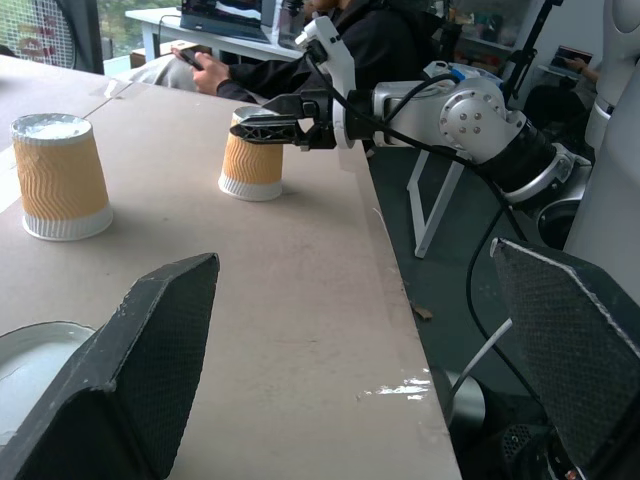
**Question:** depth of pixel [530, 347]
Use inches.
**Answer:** 3.2

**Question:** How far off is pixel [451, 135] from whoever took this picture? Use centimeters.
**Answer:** 34.4

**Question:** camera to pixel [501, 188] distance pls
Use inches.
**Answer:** 14.7

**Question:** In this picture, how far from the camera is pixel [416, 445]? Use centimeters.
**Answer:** 23.6

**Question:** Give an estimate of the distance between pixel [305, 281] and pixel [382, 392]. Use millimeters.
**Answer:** 113

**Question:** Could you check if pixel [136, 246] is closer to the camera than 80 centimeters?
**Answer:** Yep.

